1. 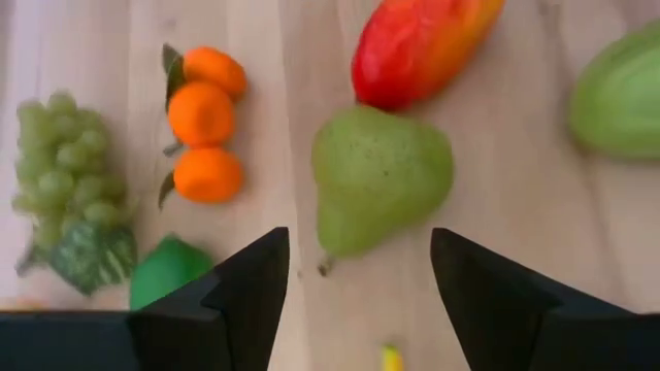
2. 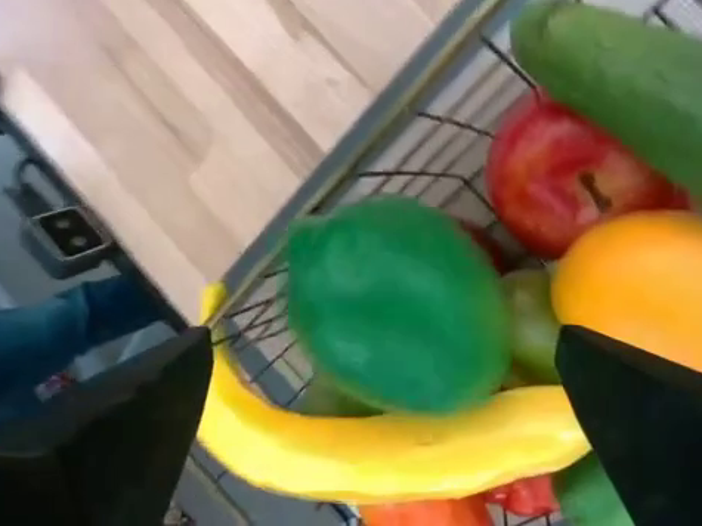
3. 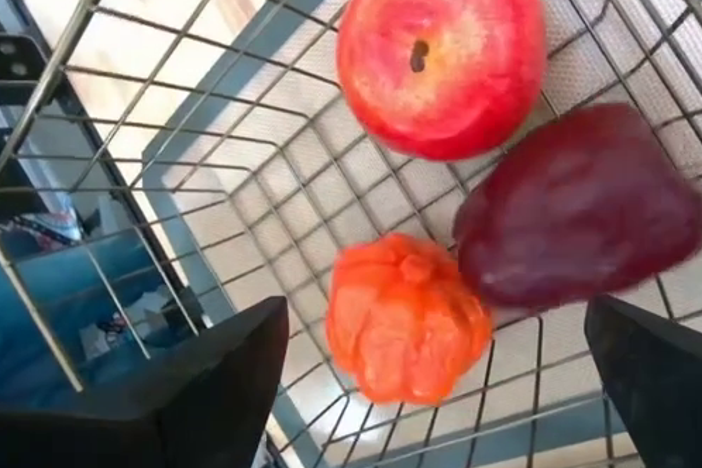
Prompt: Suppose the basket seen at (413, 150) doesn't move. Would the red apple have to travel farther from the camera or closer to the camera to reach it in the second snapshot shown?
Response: farther

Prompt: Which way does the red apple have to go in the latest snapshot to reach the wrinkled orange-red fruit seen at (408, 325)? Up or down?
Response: down

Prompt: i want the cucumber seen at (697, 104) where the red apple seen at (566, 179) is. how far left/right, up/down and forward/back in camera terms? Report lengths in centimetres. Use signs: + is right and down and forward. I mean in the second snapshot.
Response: [-0.9, 1.0, 5.5]

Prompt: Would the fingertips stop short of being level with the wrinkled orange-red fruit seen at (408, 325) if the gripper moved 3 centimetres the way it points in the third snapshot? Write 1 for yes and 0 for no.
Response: 1

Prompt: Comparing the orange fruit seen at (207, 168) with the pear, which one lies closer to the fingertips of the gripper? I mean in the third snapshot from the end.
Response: pear

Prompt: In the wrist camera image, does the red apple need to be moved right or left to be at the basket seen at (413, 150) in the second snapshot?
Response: left

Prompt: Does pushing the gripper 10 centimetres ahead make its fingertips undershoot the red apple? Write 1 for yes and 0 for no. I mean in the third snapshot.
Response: 0

